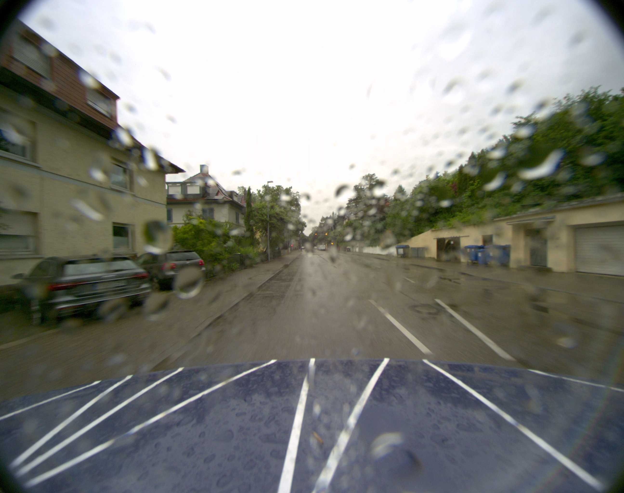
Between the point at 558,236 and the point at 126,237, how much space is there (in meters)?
20.5

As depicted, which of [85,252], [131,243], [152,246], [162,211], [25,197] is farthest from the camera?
[162,211]

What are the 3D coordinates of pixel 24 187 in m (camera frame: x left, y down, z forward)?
(8.74, -1.86, 6.64)

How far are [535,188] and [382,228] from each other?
64.4 ft

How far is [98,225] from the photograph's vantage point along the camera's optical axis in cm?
892

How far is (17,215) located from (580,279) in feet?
69.3

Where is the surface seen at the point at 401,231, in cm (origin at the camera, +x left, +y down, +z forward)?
(-1055, -203, 2613)

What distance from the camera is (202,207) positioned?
75.4 feet

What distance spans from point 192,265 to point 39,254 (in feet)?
14.6

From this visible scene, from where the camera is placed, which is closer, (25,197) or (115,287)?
(115,287)

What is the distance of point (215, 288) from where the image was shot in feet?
29.0

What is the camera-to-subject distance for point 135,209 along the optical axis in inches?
423

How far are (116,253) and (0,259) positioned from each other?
372cm

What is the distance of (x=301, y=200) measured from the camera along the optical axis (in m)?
64.1

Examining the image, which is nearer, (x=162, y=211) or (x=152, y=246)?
(x=152, y=246)

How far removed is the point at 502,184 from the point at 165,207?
2480 centimetres

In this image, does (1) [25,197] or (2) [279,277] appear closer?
(1) [25,197]

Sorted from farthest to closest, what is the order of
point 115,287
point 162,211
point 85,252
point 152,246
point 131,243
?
point 162,211, point 152,246, point 131,243, point 85,252, point 115,287

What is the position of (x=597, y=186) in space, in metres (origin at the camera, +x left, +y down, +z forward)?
(-15.12, -3.33, 11.67)

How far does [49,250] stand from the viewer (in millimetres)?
7229

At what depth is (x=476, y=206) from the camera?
2027cm

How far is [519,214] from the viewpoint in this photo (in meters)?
12.7

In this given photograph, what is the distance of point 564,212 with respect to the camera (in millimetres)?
10052
